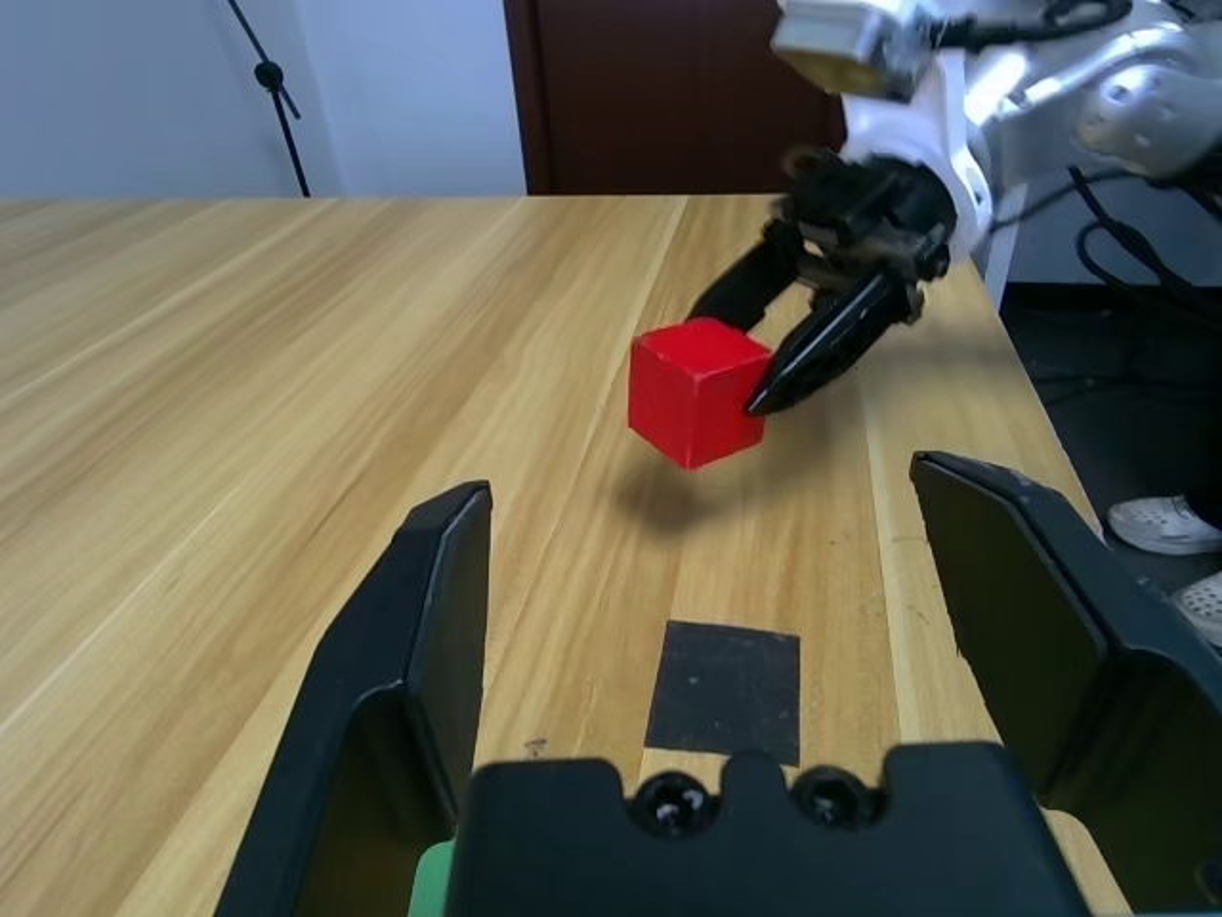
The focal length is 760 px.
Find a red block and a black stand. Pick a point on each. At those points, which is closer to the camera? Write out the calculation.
Red block: at (694, 373), depth ≈ 26.6 cm
Black stand: at (270, 75), depth ≈ 178.5 cm
Comparison: 26.6 < 178.5
Closer: red block
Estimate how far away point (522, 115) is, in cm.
190.8
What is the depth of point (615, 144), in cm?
189.2
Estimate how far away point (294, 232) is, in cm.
69.2
